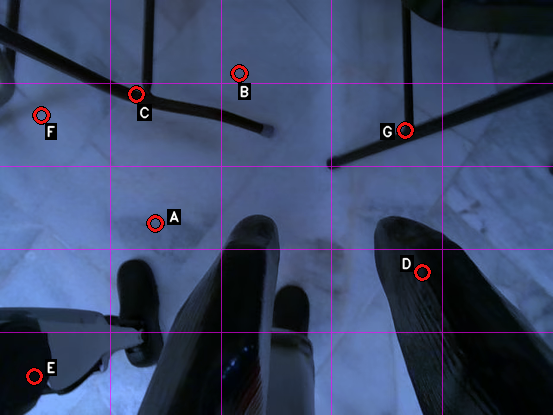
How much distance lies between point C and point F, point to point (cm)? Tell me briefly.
About 31 centimetres, straight-line.
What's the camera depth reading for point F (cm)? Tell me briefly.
71 centimetres from the camera.
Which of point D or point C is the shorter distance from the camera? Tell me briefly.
The nearer one is point D.
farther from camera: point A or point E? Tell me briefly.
Point A, by depth.
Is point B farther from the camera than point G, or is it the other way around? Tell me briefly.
Point B, by depth.
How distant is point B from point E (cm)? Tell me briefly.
That's roughly 59 centimetres.
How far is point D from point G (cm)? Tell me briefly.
Somewhere around 49 centimetres.
